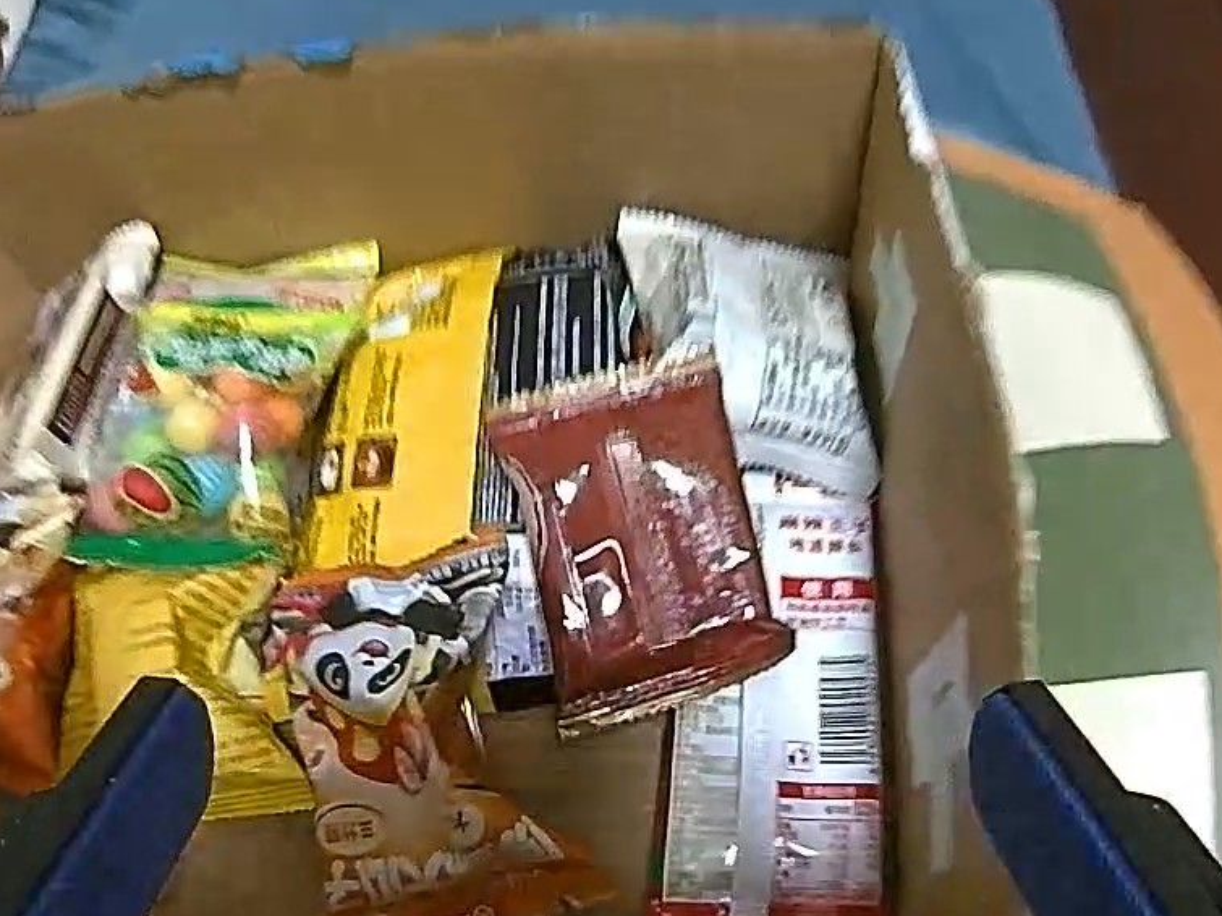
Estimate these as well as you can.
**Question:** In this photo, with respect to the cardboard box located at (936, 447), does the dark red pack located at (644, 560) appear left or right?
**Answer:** left

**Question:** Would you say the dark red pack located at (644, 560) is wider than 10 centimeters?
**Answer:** no

